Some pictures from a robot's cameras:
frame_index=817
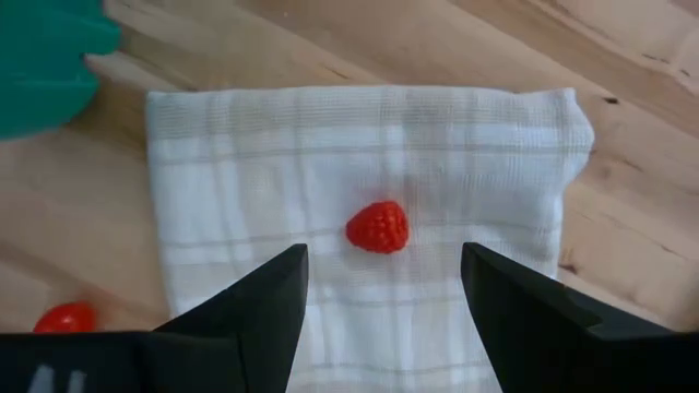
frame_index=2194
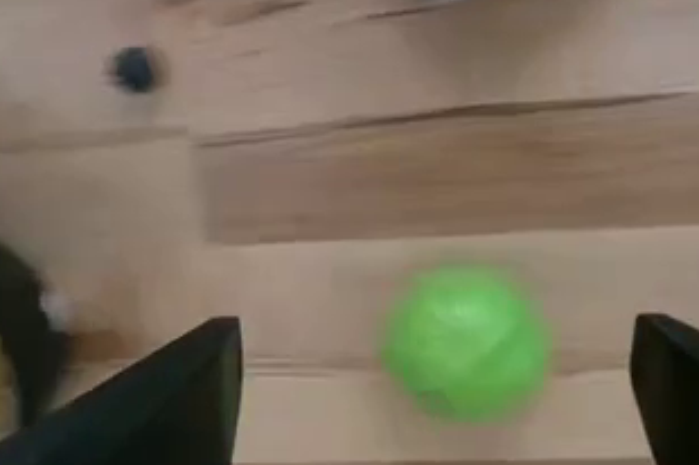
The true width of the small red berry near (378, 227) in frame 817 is 0.029 metres.
